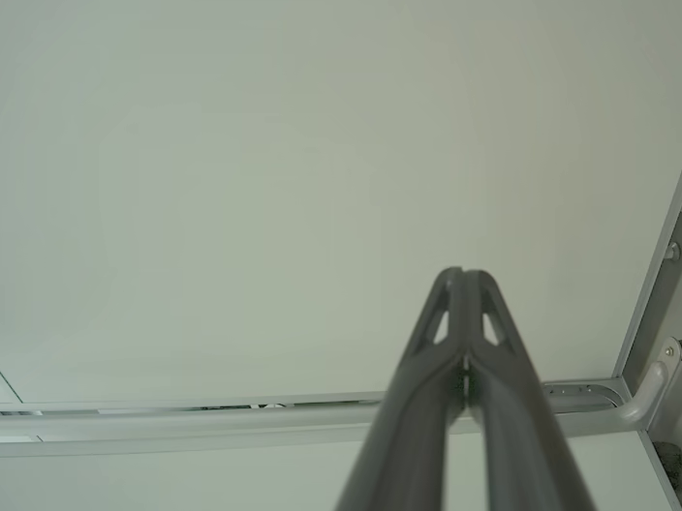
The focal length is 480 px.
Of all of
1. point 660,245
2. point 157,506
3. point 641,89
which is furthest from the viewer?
point 157,506

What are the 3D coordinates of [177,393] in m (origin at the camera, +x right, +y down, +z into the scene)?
(-0.293, 0.256, 0.967)

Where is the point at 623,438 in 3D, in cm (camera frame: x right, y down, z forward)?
(49.1, 32.8, 75.3)

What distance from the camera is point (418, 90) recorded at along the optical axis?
1.989ft

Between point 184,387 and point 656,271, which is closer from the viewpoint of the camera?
point 656,271

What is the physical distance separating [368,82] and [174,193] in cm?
31.1

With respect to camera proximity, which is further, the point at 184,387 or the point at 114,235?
the point at 184,387

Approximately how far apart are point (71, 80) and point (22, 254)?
29.5 centimetres

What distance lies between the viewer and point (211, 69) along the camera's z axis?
61.5 centimetres

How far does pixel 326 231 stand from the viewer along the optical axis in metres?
0.736

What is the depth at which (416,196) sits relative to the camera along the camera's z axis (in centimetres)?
69.3

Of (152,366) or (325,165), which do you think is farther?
(152,366)

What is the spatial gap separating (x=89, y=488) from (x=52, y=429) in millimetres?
153

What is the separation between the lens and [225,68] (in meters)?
0.613

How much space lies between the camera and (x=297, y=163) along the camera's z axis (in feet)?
2.220

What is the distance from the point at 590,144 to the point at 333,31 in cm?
38.0

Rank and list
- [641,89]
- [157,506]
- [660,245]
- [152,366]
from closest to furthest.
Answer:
[641,89], [660,245], [157,506], [152,366]

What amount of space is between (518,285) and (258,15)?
0.554 meters

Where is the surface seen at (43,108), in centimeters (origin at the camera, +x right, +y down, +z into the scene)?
(-36.2, -18.3, 66.3)

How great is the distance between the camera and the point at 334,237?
2.433 feet

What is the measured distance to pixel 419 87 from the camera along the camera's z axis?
1.979 feet

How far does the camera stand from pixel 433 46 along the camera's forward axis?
1.882ft

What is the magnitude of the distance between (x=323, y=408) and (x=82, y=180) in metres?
0.533
